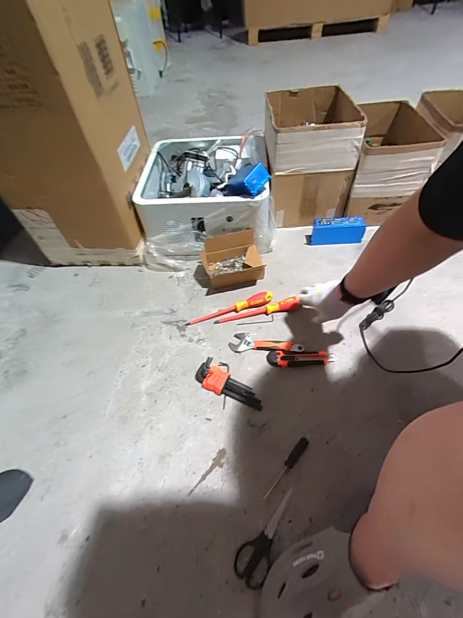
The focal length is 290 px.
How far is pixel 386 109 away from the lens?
37.30 inches

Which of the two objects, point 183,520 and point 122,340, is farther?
point 122,340

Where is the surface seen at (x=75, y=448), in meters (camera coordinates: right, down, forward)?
(-0.338, 0.301, 0.623)

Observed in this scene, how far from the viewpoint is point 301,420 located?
2.069ft

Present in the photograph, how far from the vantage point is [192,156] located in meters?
0.93

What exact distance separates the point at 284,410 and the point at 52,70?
805 millimetres

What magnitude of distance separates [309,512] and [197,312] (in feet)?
1.72

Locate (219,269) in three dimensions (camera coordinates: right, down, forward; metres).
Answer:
(-0.037, -0.121, 0.894)

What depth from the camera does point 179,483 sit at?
1.880 feet

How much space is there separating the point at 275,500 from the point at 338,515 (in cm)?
11.4

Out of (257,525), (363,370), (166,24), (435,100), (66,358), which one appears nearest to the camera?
(257,525)

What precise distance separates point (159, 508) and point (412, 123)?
4.200ft

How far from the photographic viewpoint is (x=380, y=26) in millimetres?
1886

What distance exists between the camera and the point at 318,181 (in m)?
0.87

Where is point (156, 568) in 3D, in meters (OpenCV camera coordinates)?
(-0.130, 0.450, 0.500)

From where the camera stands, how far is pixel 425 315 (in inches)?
30.15

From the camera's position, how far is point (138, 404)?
671 millimetres

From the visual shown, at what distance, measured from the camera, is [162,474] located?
22.99 inches

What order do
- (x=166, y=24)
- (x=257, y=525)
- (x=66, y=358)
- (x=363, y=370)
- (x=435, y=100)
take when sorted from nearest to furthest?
(x=257, y=525) → (x=363, y=370) → (x=66, y=358) → (x=435, y=100) → (x=166, y=24)

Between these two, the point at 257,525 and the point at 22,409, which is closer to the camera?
the point at 257,525

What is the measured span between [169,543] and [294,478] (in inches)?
10.04

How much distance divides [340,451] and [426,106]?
1.02 metres

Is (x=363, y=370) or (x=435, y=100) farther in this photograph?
(x=435, y=100)
